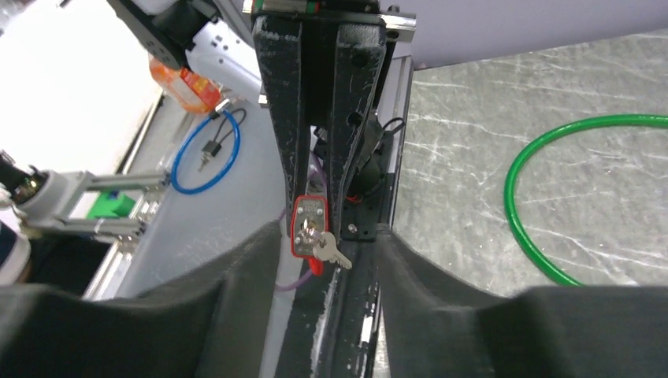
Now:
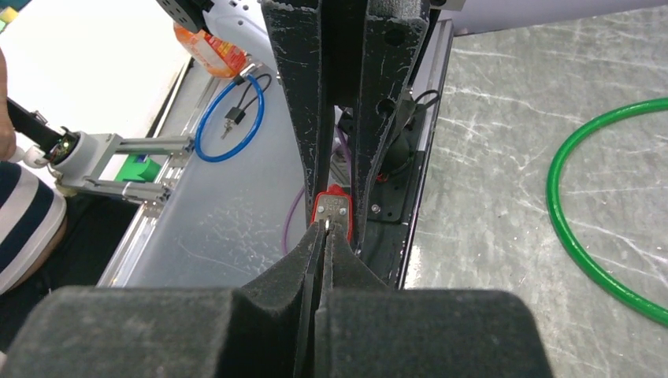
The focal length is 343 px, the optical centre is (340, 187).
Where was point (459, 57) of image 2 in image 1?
[420, 89]
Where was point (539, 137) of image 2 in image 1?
[494, 155]
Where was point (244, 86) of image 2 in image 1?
[219, 120]
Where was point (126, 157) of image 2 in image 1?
[98, 194]
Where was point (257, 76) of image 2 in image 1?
[232, 111]
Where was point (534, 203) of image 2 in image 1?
[495, 214]
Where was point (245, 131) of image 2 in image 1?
[222, 163]
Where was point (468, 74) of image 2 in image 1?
[428, 103]
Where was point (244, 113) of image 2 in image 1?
[220, 145]
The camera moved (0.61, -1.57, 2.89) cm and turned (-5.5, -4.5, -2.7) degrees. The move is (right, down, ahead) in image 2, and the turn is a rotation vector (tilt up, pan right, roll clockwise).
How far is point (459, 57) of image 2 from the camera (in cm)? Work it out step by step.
Match in image 1: (420, 89)
Lens distortion: small
Without the rotation = (420, 89) rotated by (5.5, 4.5, 2.7) degrees = (458, 54)
Parallax in y = 54 - 57 = -3 px, too small to triangulate
Estimated depth: about 56.0 cm
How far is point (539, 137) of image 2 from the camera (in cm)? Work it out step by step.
Match in image 1: (494, 155)
Lens distortion: small
Without the rotation = (494, 155) rotated by (5.5, 4.5, 2.7) degrees = (532, 128)
Parallax in y = 128 - 137 = -9 px, too small to triangulate
Estimated depth: about 43.7 cm
